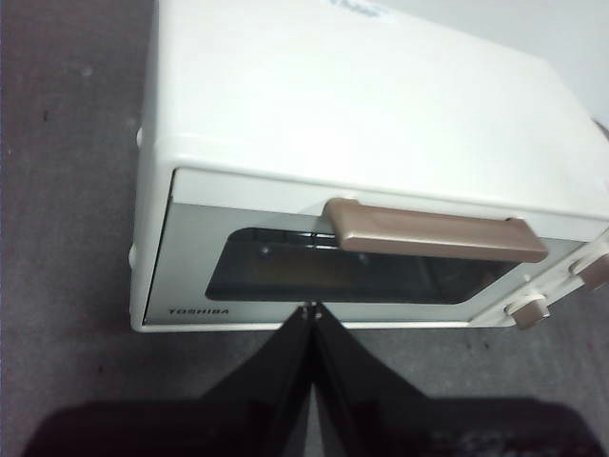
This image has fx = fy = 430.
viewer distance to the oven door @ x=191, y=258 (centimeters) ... 23.8
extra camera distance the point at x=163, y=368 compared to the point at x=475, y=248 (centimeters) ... 9.3
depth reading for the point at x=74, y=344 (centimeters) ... 31.1
